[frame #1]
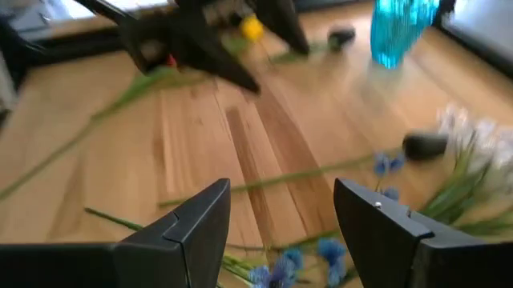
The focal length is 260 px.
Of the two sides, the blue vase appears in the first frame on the right.
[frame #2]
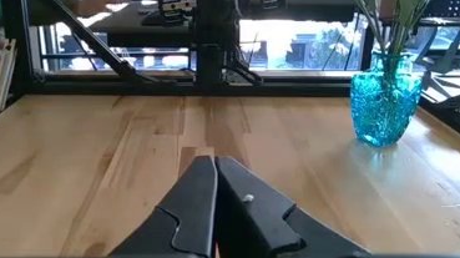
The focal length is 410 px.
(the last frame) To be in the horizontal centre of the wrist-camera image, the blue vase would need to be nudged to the left.
